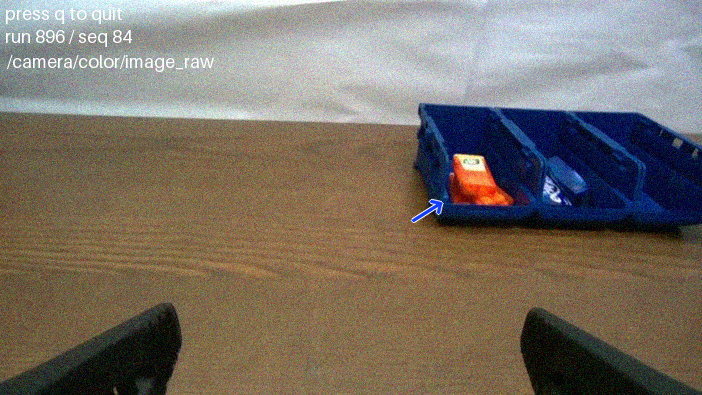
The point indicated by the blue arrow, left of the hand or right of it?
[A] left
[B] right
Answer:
[B]
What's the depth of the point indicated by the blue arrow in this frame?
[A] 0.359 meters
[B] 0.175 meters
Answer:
[A]
